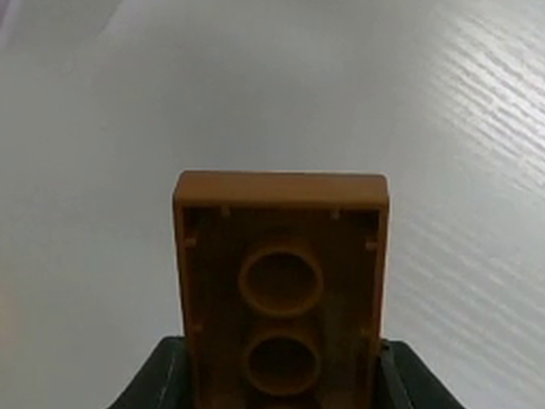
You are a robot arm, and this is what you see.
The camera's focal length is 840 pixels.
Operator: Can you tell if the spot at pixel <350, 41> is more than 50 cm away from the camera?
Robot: No.
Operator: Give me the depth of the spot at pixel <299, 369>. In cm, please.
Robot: 13.8
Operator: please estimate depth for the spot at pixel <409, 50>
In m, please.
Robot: 0.254
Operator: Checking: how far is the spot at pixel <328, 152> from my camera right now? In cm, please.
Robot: 26.4
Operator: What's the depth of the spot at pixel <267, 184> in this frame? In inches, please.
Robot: 5.0
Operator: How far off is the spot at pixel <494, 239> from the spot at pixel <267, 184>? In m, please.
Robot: 0.154
